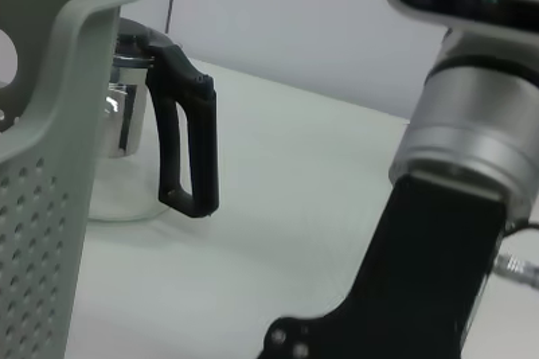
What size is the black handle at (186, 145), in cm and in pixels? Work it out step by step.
Real span ≈ 10.9 cm
Endpoints: (176, 46), (194, 217)
Apparent span = √((194 − 176)² + (217 − 46)²) = 172 px
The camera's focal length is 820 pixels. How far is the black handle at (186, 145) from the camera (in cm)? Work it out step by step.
Distance = focal length × real span / apparent span = 820 × 10.9 / 172 = 52.0 cm
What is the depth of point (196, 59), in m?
0.930
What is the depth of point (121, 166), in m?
0.586
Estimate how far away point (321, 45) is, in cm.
88.8
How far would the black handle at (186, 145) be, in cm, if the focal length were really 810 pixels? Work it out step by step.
Distance = focal length × real span / apparent span = 810 × 10.9 / 172 = 51.3 cm
